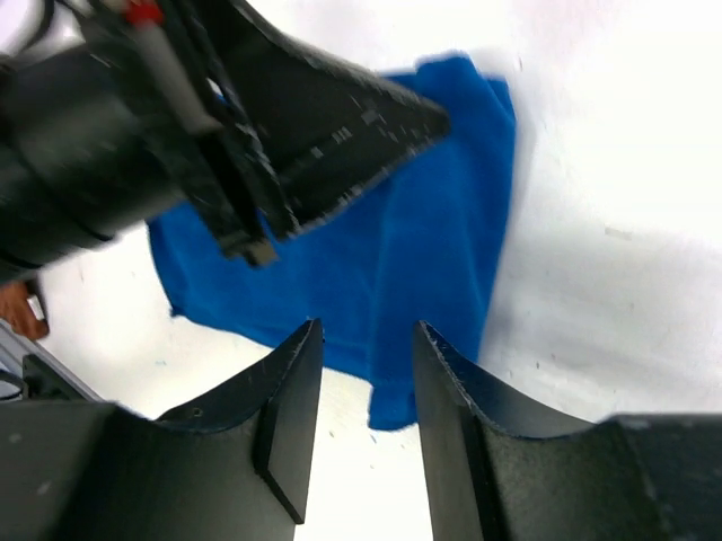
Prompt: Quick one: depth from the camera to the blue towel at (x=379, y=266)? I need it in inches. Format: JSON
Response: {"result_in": 8.1}

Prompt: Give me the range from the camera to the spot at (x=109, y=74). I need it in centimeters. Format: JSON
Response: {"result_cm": 10.5}

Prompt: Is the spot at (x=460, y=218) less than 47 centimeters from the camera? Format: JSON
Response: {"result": true}

